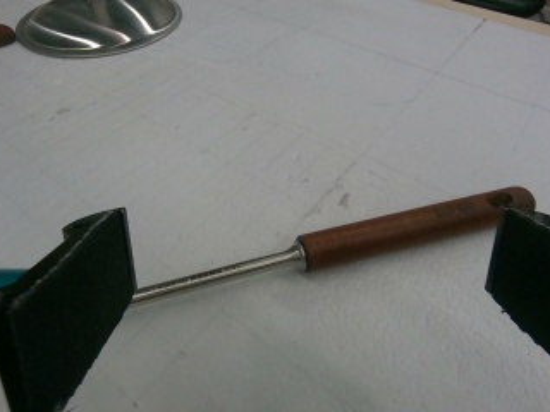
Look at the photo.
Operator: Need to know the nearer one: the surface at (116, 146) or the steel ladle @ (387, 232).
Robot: steel ladle @ (387, 232)
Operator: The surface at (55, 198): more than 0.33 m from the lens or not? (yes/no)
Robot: No.
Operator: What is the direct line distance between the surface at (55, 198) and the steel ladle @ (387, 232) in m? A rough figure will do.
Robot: 0.18
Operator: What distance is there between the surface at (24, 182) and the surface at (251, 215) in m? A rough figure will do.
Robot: 0.13
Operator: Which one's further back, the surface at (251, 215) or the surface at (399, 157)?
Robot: surface at (399, 157)
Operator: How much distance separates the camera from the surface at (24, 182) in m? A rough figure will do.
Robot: 0.21
